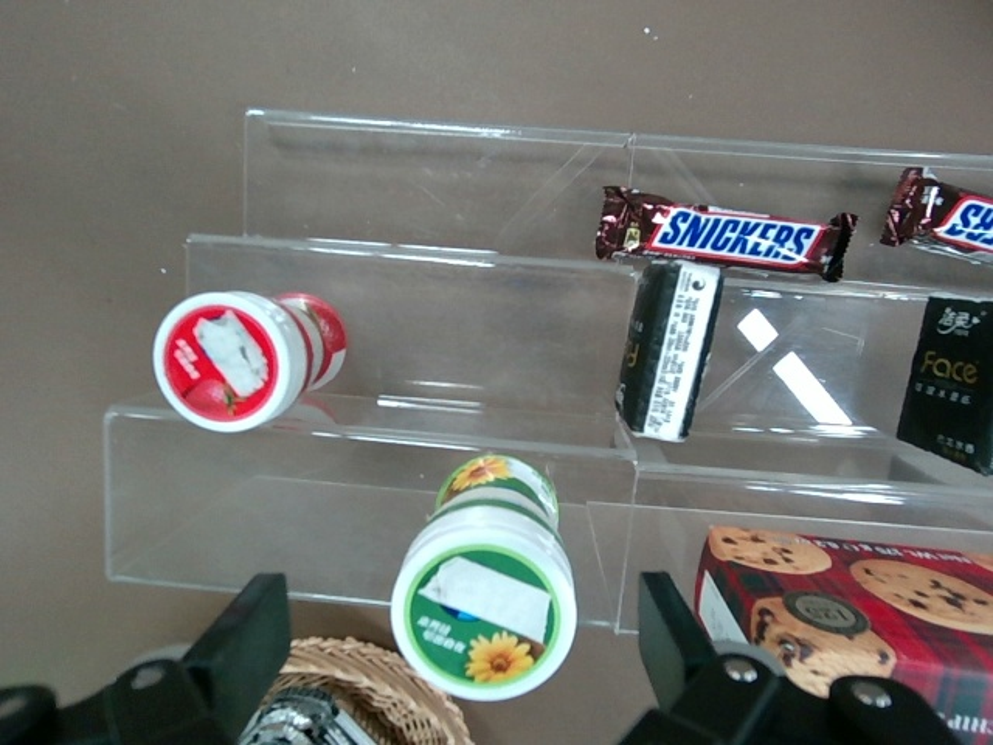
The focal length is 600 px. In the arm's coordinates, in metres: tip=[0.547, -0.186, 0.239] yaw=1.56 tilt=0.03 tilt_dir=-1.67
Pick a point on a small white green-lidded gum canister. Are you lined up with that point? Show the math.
Small white green-lidded gum canister: pixel (484, 590)
Spot straight below the gripper: (472, 549)
Error right in the image ≈ 0.004 m
Error up in the image ≈ -0.012 m
Image right, in the arm's axes = (cos(yaw), sin(yaw)) = (cos(1.56), sin(1.56)) = (0.011, 1.000)
Image up, in the arm's axes = (-sin(yaw), cos(yaw)) = (-1.000, 0.011)
Move = error right × image right + error up × image up = 0.004 × (0.011, 1.000) + (-0.012) × (-1.000, 0.011) = (0.012, 0.004) m
Goal = tip + move = (0.547, -0.186) + (0.012, 0.004) = (0.559, -0.182) m
Distance to move = √(0.012² + 0.004²) = 0.013 m
Lined up (within 0.02 m)? 0.013 < 0.02, so yes
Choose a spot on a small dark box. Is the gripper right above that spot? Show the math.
Small dark box: pixel (947, 418)
Spot straight below the gripper: (472, 549)
Error right in the image ≈ 0.209 m
Error up in the image ≈ 0.013 m
Image right, in the arm's axes = (cos(yaw), sin(yaw)) = (cos(1.56), sin(1.56)) = (0.011, 1.000)
Image up, in the arm's axes = (-sin(yaw), cos(yaw)) = (-1.000, 0.011)
Move = error right × image right + error up × image up = 0.209 × (0.011, 1.000) + 0.013 × (-1.000, 0.011) = (-0.011, 0.209) m
Goal = tip + move = (0.547, -0.186) + (-0.011, 0.209) = (0.536, 0.023) m
Distance to move = √((-0.011)² + 0.209²) = 0.209 m
Lined up (within 0.02 m)? 0.209 ≥ 0.02, so no
